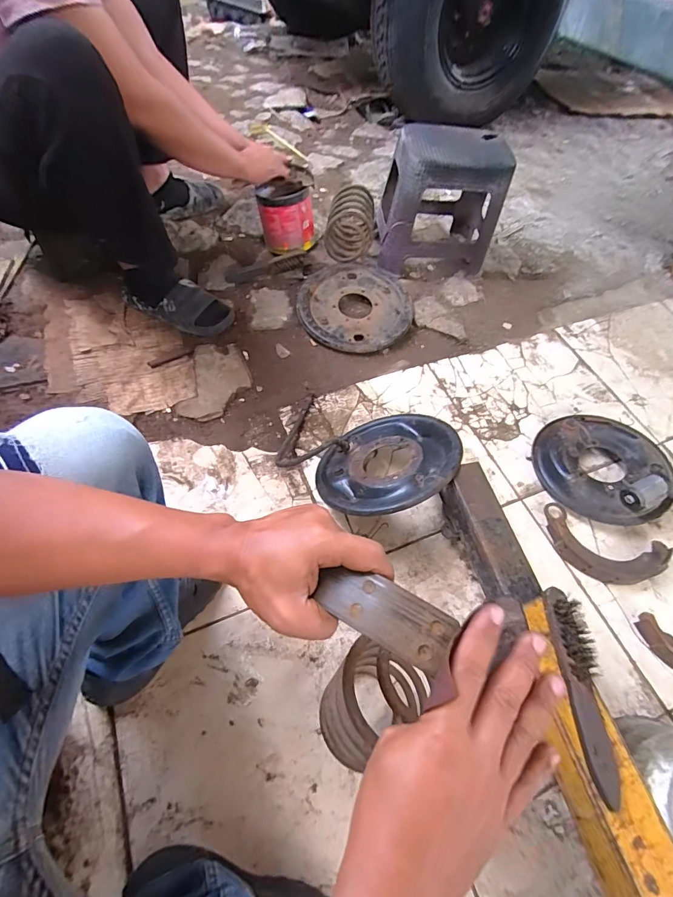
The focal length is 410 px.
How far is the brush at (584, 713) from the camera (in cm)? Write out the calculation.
Edges: (555, 588), (618, 811)
Real size across the line of sight ≈ 28.7 cm
Size in the image = √((618 - 555)² + (811 - 588)²) = 232 px
Depth = focal length · real size / size in the image = 410 · 28.7 / 232 = 50.7 cm
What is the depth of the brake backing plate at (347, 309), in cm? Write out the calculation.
Edges: (296, 308), (413, 308)
Real size across the line of sight ≈ 31.5 cm
Size in the image = 413 - 296 = 117 px
Depth = focal length · real size / size in the image = 410 · 31.5 / 117 = 110.4 cm
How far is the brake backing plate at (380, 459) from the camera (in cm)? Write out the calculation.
Edges: (316, 490), (461, 441)
Real size across the line of sight ≈ 28.8 cm
Size in the image = √((461 - 316)² + (490 - 441)²) = 153 px
Depth = focal length · real size / size in the image = 410 · 28.8 / 153 = 77.2 cm
